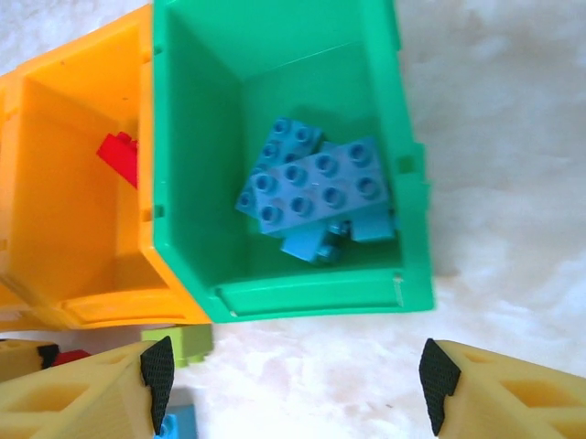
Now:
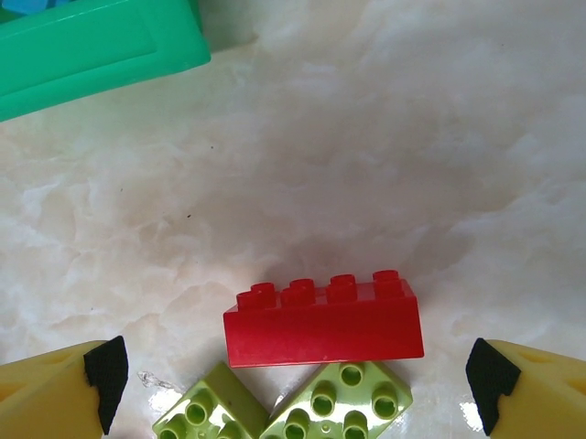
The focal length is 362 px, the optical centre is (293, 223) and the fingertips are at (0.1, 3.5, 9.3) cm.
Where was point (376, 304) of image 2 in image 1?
out of view
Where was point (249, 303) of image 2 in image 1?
out of view
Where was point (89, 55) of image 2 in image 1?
[346, 299]
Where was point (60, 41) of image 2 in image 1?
[330, 291]
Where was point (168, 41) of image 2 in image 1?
[409, 301]
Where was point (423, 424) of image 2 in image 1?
out of view
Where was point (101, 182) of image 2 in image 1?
[314, 360]
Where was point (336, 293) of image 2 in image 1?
out of view
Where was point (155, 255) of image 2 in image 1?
[356, 430]
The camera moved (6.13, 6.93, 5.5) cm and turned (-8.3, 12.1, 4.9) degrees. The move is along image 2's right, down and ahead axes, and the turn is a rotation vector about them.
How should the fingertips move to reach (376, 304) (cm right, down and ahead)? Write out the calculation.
Match in image 1: out of view, so can't triangulate
Estimated depth ≈ 11.2 cm
Right of the camera = (x - centre x) * depth / focal length = (376 - 293) * 11.2 / 362 = 2.6 cm
Down from the camera = (y - centre y) * depth / focal length = (304 - 223) * 11.2 / 362 = 2.5 cm
Offset = (right, down, depth) - fingertips = (2.6, 2.5, 11.2) - (0.1, 3.5, 9.3) = (2.5, -1.0, 1.9) cm
Is that point where the fingertips would close? no
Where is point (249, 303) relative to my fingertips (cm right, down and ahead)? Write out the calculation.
Match in image 1: out of view, so can't triangulate
Estimated depth ≈ 12.5 cm
Right of the camera = (x - centre x) * depth / focal length = (249 - 293) * 12.5 / 362 = -1.5 cm
Down from the camera = (y - centre y) * depth / focal length = (303 - 223) * 12.5 / 362 = 2.8 cm
Offset = (right, down, depth) - fingertips = (-1.5, 2.8, 12.5) - (0.1, 3.5, 9.3) = (-1.6, -0.7, 3.2) cm
Is that point where the fingertips would close? no
